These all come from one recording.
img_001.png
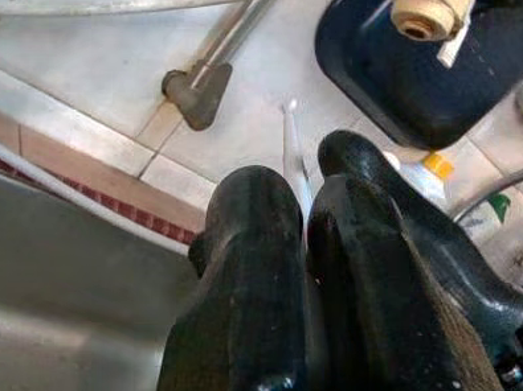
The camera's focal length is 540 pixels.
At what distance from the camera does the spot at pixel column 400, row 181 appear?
Around 0.150 m

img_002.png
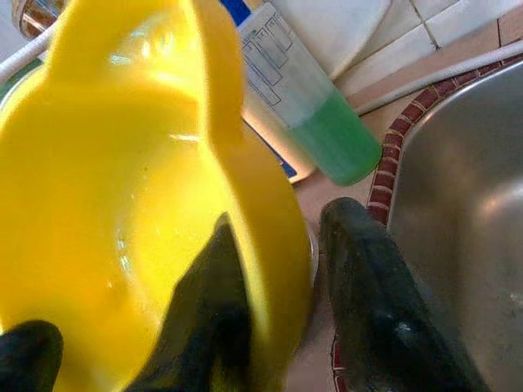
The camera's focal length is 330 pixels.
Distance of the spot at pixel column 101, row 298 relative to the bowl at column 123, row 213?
Around 0.039 m

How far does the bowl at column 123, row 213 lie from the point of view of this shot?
Around 0.144 m

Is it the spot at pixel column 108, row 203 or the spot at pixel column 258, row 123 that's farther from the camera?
The spot at pixel column 258, row 123

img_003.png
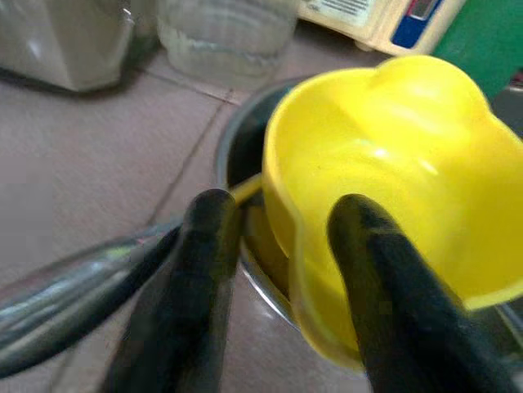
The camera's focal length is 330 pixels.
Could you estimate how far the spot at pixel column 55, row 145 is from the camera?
Around 0.174 m

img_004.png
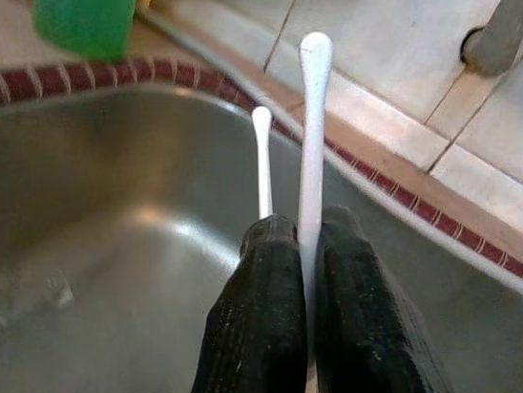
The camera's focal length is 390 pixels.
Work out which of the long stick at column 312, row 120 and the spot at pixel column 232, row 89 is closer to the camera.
The long stick at column 312, row 120

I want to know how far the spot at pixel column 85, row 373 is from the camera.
Around 0.254 m

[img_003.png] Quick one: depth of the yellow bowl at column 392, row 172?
Around 0.180 m

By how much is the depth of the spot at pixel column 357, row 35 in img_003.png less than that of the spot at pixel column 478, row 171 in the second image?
0.098 m

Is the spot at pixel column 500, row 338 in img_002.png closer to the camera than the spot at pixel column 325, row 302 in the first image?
No

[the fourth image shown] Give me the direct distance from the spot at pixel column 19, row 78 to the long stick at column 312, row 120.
Around 0.192 m

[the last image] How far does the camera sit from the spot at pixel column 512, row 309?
Around 0.274 m

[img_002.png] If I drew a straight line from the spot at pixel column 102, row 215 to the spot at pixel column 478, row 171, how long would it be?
Around 0.349 m

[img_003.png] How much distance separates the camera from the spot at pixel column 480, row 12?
Around 0.204 m

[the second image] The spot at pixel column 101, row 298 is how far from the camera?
Around 0.145 m

